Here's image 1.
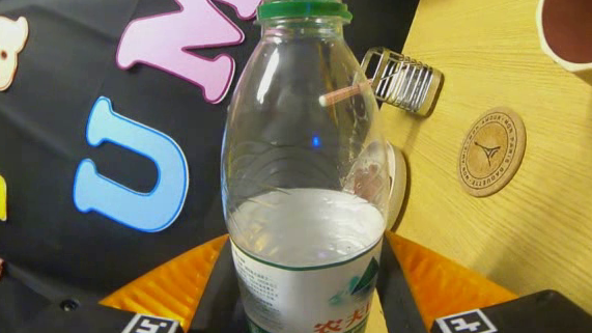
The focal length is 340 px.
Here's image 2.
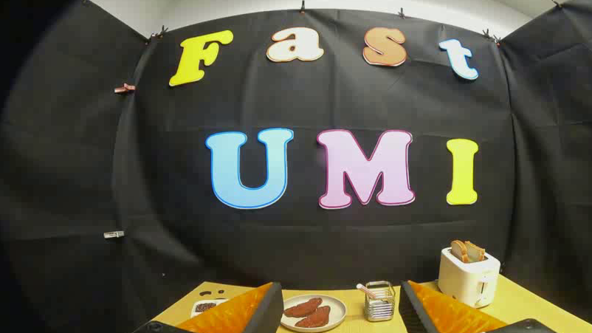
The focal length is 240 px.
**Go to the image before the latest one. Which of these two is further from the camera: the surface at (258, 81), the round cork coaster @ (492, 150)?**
The round cork coaster @ (492, 150).

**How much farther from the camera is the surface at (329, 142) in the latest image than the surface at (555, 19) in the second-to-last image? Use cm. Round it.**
68 centimeters.

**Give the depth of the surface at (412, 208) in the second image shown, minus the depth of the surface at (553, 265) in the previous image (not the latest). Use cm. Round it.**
60 centimeters.

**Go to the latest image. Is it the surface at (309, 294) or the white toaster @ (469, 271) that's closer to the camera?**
The white toaster @ (469, 271).

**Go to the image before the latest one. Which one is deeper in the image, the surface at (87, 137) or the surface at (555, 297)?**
The surface at (87, 137).

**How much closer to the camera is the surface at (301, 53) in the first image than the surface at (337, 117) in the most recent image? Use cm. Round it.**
72 centimeters.

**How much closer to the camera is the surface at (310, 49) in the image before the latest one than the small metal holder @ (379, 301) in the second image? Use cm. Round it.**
38 centimeters.

